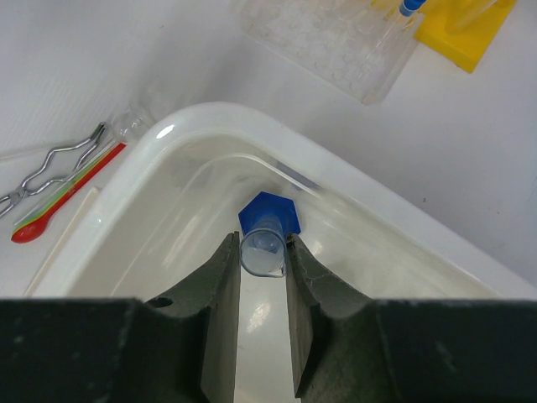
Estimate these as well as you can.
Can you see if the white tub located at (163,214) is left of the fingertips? Yes
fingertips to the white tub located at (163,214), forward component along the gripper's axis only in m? Roughly 0.025 m
